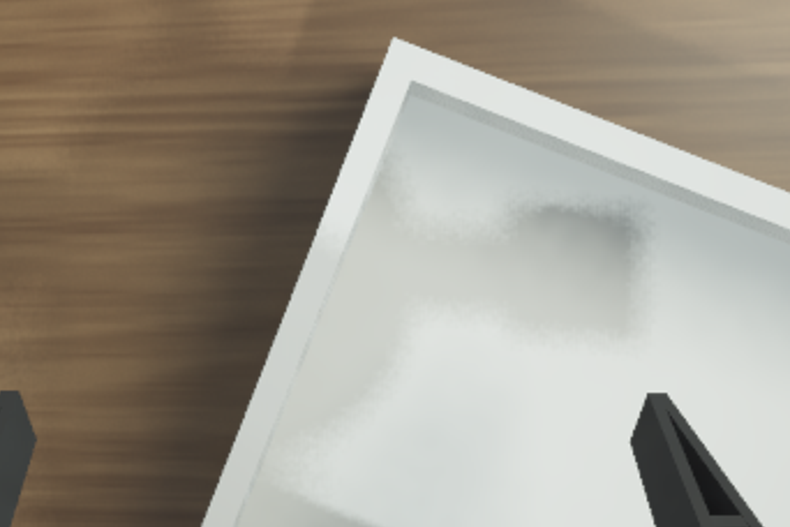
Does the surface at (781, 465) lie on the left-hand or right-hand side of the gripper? right
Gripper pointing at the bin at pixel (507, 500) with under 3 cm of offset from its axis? No
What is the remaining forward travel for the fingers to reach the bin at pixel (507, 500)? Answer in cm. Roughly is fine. 2
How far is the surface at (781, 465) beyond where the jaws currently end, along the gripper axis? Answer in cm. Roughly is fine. 2
